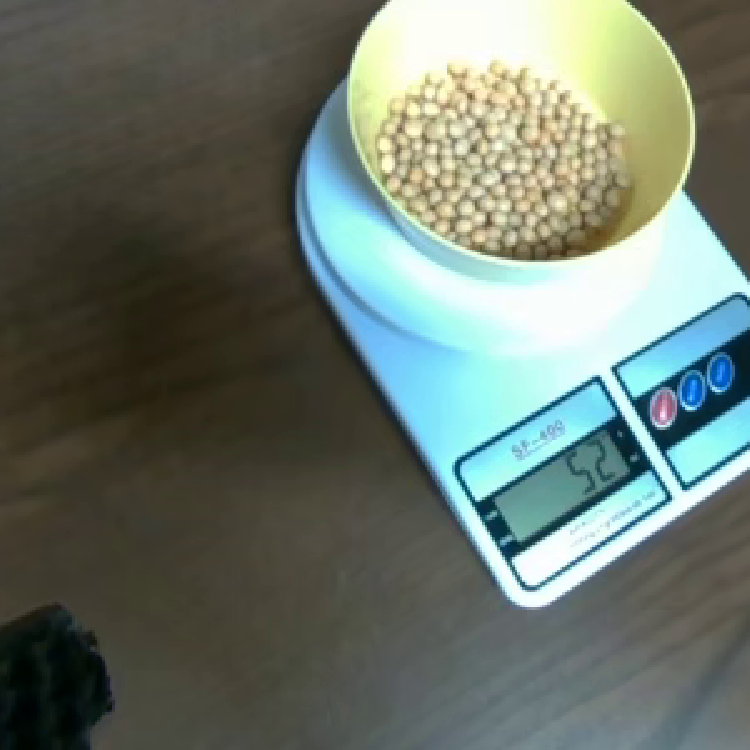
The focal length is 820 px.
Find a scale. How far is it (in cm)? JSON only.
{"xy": [596, 391], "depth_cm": 31.3}
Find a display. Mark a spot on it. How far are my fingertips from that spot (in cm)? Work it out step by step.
Where the fingertips would meet: pixel (486, 667), depth ≈ 9.5 cm
Display: pixel (583, 468), depth ≈ 30.9 cm
Ahead = object depth − fingertip depth = 30.9 − 9.5 = 21.4 cm
Right of the fingertips ≈ 3.5 cm
Down from the fingertips ≈ 0.0 cm
Total distance = √(ahead² + right² + down²) = √(21.4² + 3.5² + 0.0²) = 21.7 cm
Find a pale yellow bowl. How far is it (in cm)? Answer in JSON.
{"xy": [523, 13], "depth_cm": 30.3}
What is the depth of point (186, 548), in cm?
29.9
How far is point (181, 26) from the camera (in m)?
0.36
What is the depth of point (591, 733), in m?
0.30
